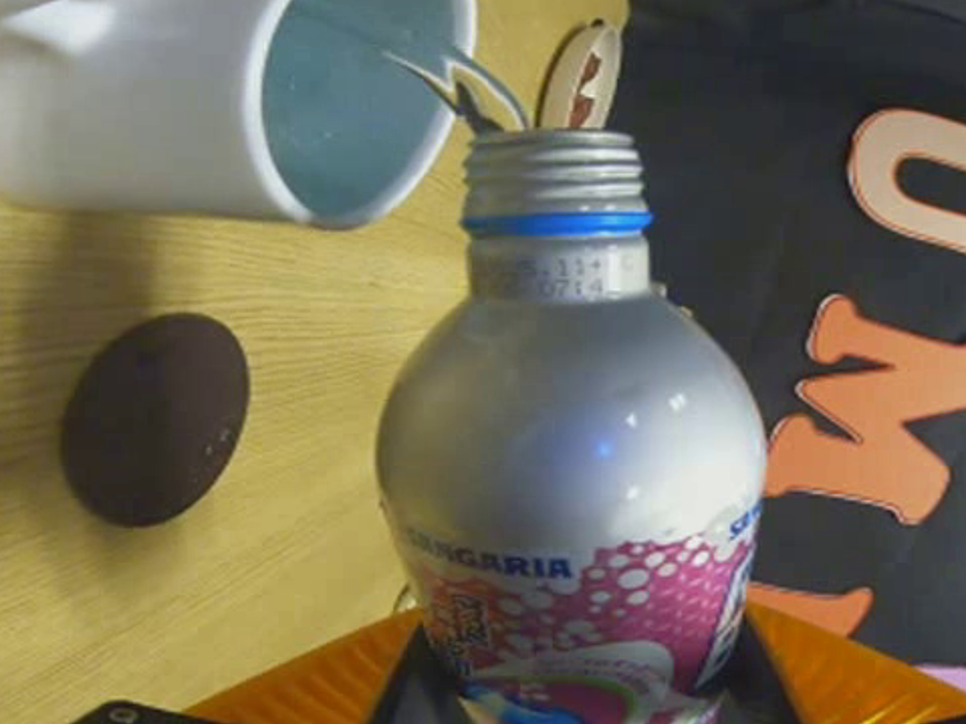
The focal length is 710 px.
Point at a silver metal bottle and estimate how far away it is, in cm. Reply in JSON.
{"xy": [575, 446], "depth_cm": 8.3}
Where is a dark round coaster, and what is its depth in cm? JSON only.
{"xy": [172, 355], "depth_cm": 26.2}
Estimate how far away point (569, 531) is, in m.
0.083
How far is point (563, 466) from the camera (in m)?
0.082
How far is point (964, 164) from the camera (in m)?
0.872
